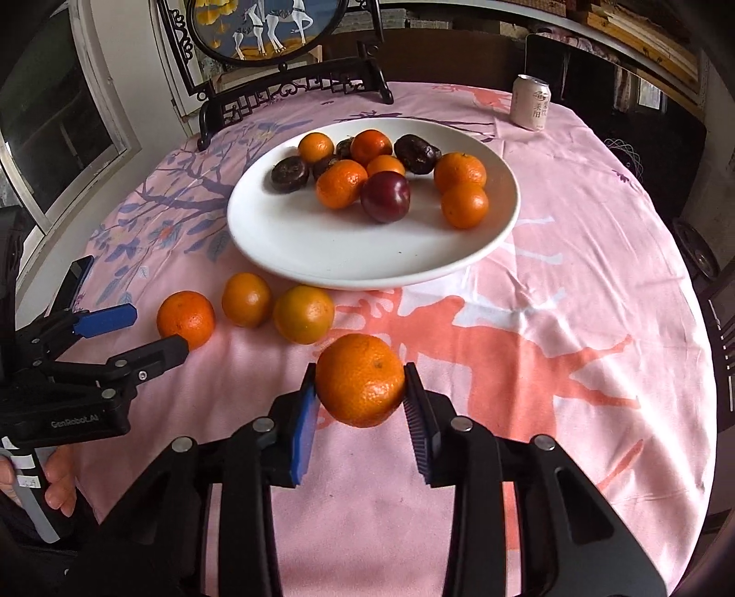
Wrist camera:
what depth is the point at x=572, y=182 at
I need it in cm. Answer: roughly 24.1 cm
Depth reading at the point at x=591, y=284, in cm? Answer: roughly 16.9 cm
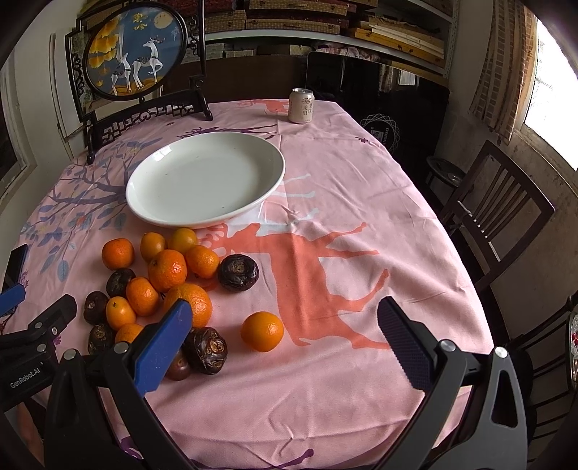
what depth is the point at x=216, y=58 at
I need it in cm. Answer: roughly 94.3 cm
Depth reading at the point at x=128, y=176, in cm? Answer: roughly 34.9 cm
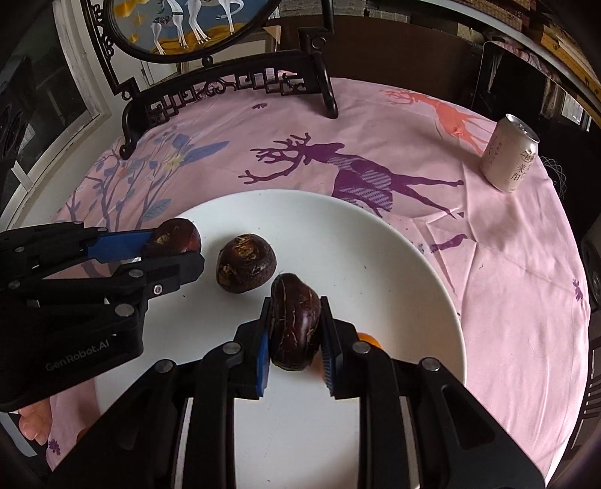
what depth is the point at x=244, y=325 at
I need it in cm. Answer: roughly 9.5 cm
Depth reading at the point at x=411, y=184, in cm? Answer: roughly 20.7 cm
